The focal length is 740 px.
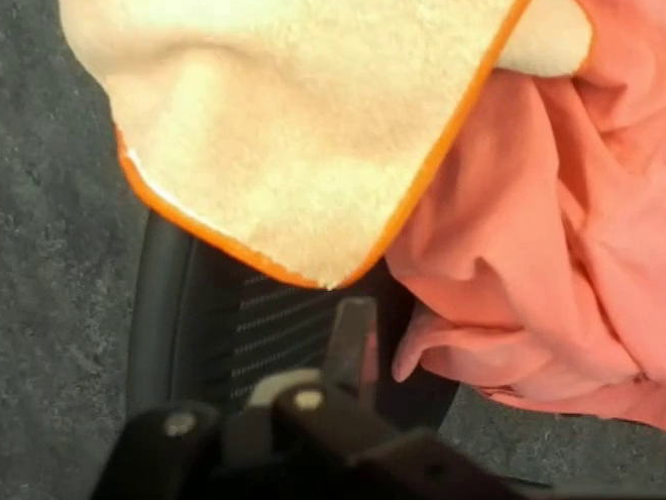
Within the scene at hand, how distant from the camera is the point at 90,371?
144.0 cm

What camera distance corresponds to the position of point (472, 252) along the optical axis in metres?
0.29

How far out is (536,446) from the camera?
4.695 feet

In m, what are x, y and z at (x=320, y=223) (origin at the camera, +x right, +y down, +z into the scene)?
(-0.004, -0.009, 0.241)

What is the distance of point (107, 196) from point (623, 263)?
1.12 meters

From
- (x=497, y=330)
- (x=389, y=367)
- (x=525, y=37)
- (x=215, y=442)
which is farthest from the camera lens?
(x=389, y=367)

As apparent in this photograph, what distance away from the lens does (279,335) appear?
31.1cm

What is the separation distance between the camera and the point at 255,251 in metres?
0.24

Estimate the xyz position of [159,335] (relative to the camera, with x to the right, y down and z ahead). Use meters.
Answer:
(-0.058, 0.029, 0.261)

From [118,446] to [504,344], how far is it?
0.26 metres

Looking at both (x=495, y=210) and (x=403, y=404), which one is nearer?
(x=495, y=210)

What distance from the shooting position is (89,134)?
1.27 metres

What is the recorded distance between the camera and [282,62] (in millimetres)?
224

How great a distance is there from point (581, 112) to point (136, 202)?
1.10 m

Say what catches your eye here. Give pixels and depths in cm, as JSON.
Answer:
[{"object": "shirt", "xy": [626, 201], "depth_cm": 30.2}]

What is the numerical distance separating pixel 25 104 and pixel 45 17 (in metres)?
0.15

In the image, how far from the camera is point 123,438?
11.1 centimetres

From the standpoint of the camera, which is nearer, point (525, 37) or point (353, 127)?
point (353, 127)
